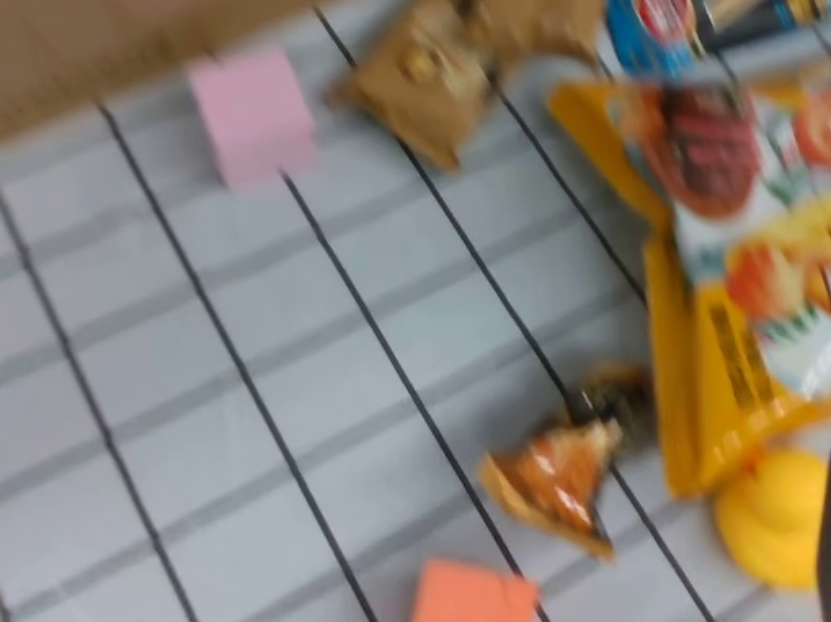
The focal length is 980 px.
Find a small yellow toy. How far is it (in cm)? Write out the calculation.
Position in the image: (776, 511)
Edges: (759, 581), (772, 450)
Apparent span = sqrt((772 - 759)^2 + (581 - 450)^2) = 132 px
Actual span: about 4.5 cm
Distance = focal length * actual span / apparent span = 980 * 4.5 / 132 = 33.4 cm
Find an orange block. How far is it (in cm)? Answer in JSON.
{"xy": [474, 606], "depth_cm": 30.8}
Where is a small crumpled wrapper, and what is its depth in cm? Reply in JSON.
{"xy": [555, 479], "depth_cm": 31.9}
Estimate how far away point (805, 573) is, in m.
0.329
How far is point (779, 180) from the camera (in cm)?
34.3
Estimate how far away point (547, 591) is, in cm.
34.1
